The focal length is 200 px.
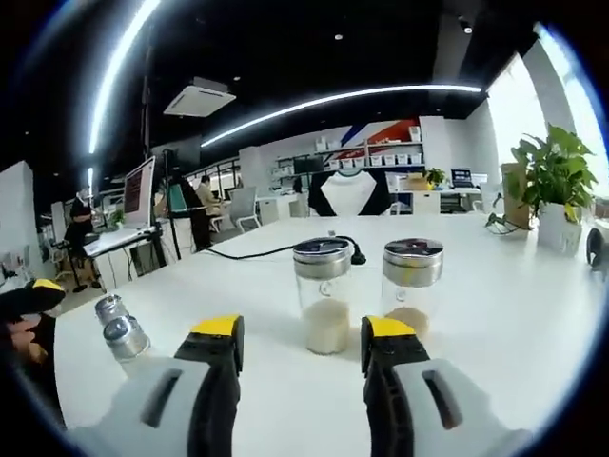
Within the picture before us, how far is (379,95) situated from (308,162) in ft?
7.35

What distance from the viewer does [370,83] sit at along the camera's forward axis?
9.229 feet

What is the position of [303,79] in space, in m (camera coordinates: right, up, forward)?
(0.018, 2.498, 2.712)

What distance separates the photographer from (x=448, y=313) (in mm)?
202

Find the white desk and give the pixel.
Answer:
[534, 314]

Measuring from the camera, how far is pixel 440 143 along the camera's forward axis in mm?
3561

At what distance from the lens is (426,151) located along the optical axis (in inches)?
148.19

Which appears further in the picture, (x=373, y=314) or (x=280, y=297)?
(x=280, y=297)

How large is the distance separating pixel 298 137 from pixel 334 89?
2.15 metres

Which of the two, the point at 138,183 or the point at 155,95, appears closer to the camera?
the point at 138,183

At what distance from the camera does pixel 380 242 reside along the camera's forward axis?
0.54 metres

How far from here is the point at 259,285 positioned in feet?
1.24

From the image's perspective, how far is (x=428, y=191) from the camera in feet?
7.14

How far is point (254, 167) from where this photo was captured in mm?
5217

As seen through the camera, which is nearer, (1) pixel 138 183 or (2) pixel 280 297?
(2) pixel 280 297

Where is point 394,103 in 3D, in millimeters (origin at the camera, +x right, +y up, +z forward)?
(2163, 2912, 3672)

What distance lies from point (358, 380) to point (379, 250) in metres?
0.38

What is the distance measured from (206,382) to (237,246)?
0.67m
